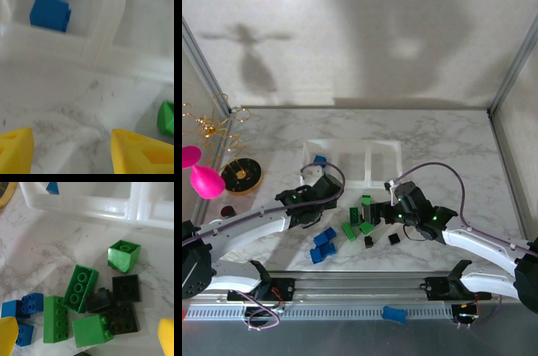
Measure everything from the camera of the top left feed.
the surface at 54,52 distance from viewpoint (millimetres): 190
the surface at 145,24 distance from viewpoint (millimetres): 258
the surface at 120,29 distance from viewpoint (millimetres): 247
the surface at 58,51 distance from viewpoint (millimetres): 189
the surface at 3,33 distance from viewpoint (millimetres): 173
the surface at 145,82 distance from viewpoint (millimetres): 243
